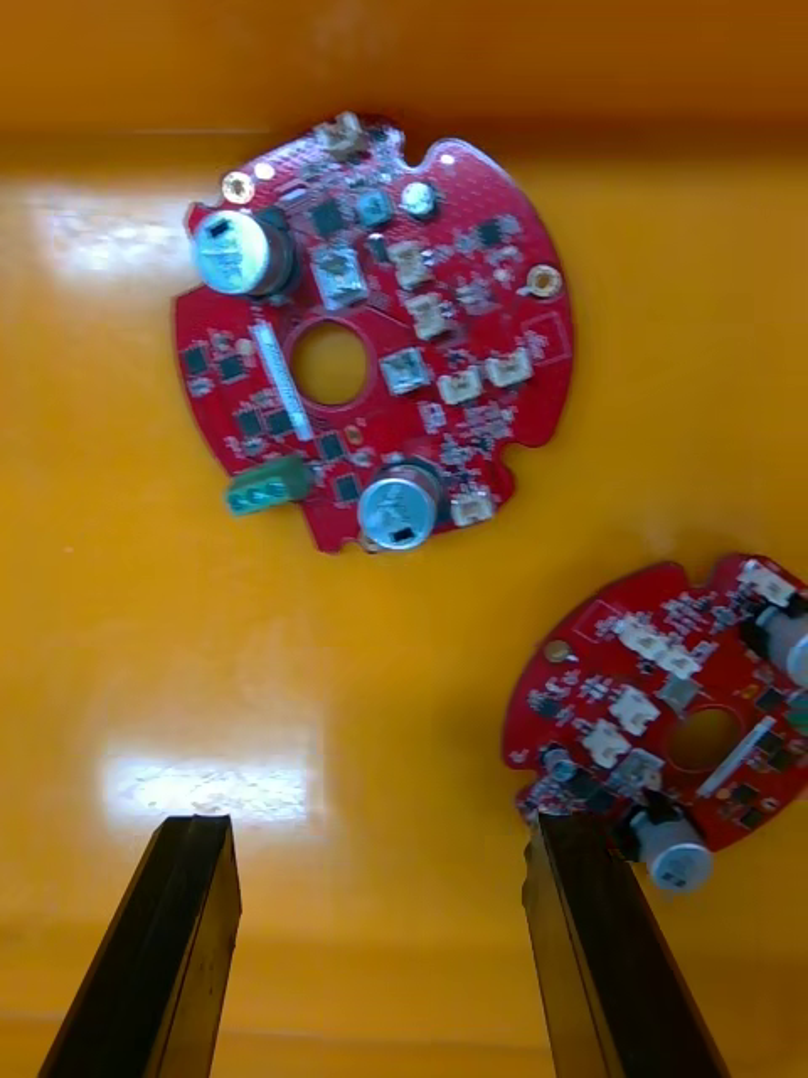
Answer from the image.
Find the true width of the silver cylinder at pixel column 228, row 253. 1.5 cm
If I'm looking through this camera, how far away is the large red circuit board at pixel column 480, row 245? 13.6 cm
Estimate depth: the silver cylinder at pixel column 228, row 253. 13.1 cm
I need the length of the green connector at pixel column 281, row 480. 2.0 cm
